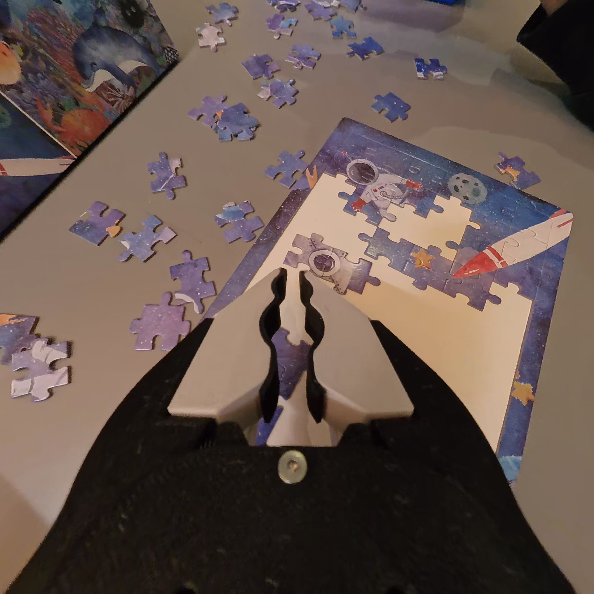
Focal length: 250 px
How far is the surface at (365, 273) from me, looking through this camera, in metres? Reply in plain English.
I'd say 0.186 metres.
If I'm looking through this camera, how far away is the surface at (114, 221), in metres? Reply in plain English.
It's 0.191 metres away.
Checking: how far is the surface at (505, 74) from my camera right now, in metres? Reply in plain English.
About 0.266 metres from the camera.
